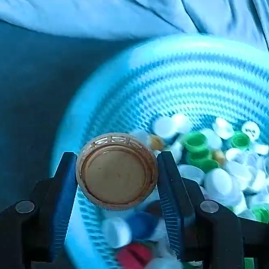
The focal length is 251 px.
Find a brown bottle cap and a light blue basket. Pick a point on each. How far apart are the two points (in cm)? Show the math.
Brown bottle cap: pixel (116, 174), depth ≈ 11.1 cm
Light blue basket: pixel (195, 66), depth ≈ 33.4 cm
Offset across the image ≈ 13.7 cm
Depth offset = 33.4 - 11.1 = 22.3 cm
Total distance = sqrt(offset across the image^2 + depth offset^2) = sqrt(13.7^2 + 22.3^2) = 26.2 cm
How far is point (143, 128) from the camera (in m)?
0.346
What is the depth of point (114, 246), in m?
0.203
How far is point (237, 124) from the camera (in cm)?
35.6
